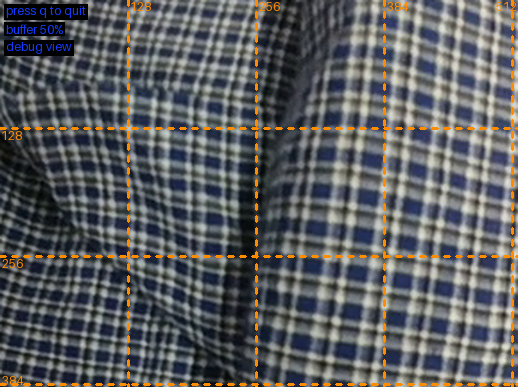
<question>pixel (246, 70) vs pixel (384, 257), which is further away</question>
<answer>Pixel (246, 70).</answer>
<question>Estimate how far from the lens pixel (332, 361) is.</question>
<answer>11.4 centimeters.</answer>
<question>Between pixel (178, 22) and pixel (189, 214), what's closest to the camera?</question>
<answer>Pixel (189, 214).</answer>
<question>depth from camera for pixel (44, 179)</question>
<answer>16.0 centimeters.</answer>
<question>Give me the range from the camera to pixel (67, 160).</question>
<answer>15.4 centimeters.</answer>
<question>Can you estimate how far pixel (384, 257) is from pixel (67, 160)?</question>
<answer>8.7 centimeters.</answer>
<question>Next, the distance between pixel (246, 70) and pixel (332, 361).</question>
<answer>8.9 centimeters.</answer>
